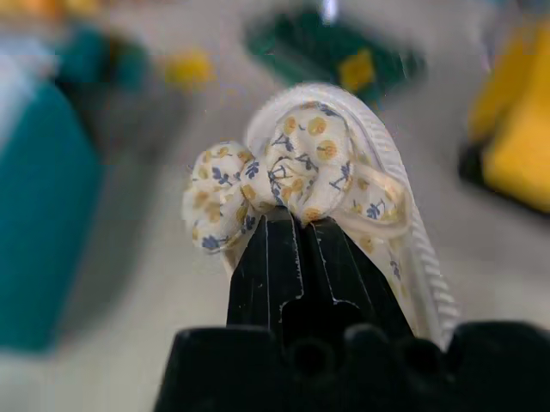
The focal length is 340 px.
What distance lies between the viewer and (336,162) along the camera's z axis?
0.319ft

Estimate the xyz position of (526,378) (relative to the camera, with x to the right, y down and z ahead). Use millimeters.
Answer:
(37, 25, 49)

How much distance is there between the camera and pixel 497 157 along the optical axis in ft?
0.662

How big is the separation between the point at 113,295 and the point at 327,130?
0.170m

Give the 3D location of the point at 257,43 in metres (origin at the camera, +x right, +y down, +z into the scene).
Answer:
(-0.015, -0.167, 0.348)

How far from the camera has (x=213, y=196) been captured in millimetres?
112

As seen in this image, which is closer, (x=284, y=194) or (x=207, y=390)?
(x=207, y=390)

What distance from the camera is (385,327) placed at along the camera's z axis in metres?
0.060

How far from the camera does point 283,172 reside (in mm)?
101

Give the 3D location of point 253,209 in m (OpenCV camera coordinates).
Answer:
(-0.006, 0.001, 0.112)

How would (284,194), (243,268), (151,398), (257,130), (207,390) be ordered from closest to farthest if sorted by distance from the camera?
(207,390), (243,268), (284,194), (257,130), (151,398)

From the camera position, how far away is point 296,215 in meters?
0.093

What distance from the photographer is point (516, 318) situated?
0.204 meters

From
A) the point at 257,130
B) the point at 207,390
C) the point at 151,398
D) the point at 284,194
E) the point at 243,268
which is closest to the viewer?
the point at 207,390

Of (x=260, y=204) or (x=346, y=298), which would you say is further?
(x=260, y=204)

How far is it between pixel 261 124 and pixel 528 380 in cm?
10.6

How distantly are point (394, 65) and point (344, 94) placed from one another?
232 mm

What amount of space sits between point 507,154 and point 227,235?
0.585 ft

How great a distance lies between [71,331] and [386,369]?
0.642ft

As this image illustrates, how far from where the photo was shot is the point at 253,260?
71 mm

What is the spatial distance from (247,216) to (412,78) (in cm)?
28.8

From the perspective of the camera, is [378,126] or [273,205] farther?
[378,126]

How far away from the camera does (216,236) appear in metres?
0.108
